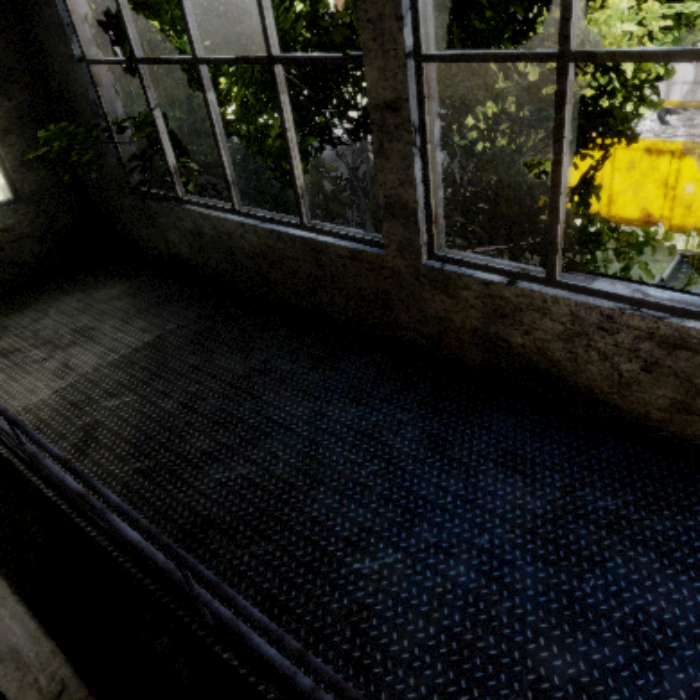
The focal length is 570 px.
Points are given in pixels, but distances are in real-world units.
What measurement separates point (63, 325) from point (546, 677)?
18.2ft

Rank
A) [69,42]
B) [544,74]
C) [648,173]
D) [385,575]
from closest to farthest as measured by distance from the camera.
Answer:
[385,575] < [69,42] < [544,74] < [648,173]

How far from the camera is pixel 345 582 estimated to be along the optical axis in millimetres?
3071

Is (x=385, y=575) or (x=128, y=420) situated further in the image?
(x=128, y=420)

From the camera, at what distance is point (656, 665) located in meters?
2.45

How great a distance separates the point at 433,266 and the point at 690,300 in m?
1.66

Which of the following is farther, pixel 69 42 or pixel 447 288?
pixel 69 42

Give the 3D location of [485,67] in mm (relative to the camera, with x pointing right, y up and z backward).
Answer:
(1502, 3093, -6200)

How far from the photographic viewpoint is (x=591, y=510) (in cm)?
319

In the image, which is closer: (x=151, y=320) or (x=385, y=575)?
(x=385, y=575)

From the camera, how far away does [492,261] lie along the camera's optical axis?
12.6 feet

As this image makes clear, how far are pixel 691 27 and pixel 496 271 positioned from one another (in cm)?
3047

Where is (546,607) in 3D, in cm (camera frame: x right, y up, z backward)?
(98, -127, -276)

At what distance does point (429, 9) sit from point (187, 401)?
328cm

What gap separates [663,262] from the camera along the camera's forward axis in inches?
581

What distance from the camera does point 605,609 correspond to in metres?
2.70

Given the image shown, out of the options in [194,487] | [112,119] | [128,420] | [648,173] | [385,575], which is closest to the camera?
[385,575]

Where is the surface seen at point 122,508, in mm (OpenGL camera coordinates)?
(-1074, -762, -2848)

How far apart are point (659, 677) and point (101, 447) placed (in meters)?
3.79

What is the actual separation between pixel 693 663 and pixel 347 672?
1.56 metres

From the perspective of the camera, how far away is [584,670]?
8.15ft

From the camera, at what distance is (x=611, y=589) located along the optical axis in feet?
9.11

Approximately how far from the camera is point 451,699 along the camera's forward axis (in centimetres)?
249
